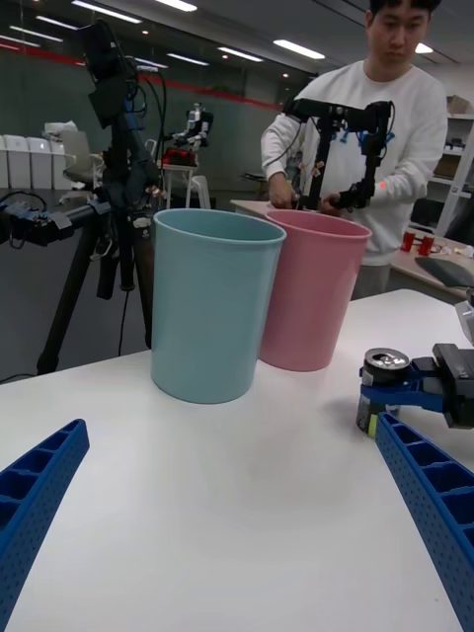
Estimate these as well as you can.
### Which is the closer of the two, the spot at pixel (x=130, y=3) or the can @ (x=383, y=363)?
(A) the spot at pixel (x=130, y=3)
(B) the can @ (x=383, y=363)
(B)

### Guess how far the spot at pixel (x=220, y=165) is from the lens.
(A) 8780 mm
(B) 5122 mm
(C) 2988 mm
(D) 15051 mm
(B)

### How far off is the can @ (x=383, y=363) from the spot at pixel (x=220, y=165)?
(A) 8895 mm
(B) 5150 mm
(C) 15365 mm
(B)

